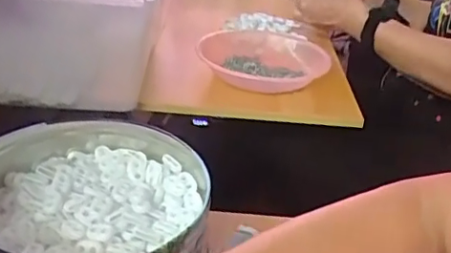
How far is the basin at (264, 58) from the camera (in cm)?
82.0
